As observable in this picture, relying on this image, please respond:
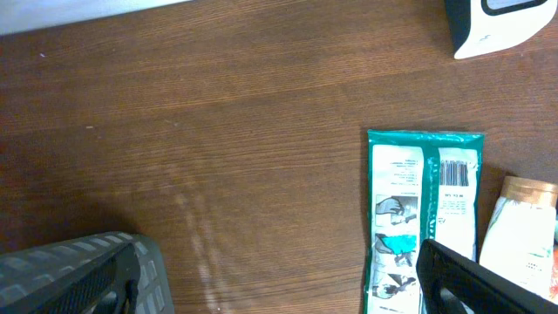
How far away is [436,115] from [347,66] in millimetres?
132

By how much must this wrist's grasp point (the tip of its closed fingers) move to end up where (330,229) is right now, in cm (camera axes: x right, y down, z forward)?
(6.6, 6.0, 27.3)

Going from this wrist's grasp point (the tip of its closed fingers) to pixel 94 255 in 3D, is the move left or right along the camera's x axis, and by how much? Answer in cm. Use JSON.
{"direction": "left", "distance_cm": 16.9}

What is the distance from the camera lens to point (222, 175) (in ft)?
1.249

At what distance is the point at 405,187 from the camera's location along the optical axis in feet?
1.135

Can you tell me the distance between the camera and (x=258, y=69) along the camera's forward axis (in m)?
0.384

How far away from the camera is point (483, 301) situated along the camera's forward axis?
66 millimetres

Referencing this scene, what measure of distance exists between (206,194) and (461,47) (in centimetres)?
36.8

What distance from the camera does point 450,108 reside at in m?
0.365

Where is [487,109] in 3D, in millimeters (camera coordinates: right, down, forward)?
(269, -62, 362)

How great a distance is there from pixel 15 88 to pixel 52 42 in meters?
0.086

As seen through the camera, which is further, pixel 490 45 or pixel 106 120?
pixel 106 120

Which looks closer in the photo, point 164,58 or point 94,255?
point 94,255

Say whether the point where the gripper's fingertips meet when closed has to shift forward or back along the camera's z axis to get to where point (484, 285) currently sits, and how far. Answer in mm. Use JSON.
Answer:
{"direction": "back", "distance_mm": 28}

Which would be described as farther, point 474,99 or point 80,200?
point 80,200

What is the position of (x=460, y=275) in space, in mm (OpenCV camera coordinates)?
(48, 31, 74)

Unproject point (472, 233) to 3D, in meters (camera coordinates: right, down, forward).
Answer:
(0.236, 0.092, 0.343)

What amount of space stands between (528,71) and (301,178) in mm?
323

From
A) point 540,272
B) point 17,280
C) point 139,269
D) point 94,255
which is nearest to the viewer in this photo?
point 139,269

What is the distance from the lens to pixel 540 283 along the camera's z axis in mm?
315

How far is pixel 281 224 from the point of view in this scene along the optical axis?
1.223 ft

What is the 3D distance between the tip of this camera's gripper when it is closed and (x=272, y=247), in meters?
0.290

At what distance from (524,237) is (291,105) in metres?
0.311

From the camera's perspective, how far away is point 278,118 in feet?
1.244

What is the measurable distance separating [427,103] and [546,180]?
17.5 centimetres

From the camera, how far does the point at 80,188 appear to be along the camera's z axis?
0.393 meters

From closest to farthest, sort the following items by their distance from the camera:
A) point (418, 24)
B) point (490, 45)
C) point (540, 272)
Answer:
point (540, 272), point (490, 45), point (418, 24)
